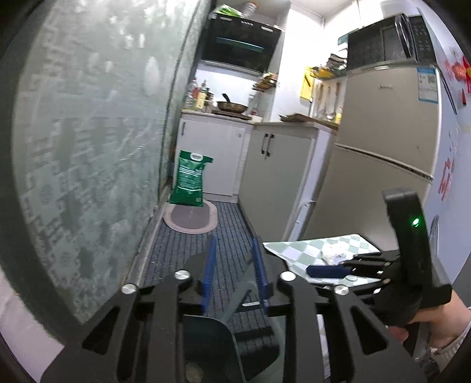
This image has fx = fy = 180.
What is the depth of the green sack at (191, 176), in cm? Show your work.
True size ≈ 41.2 cm
Endpoints: (185, 204), (197, 153)
Size in the image = sqrt((197 - 185)^2 + (204 - 153)^2) = 52 px
Distance = focal length * true size / size in the image = 180 * 41.2 / 52 = 142.6 cm
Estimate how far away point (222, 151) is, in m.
1.437
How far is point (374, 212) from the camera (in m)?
0.381
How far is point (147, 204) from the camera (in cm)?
77.1
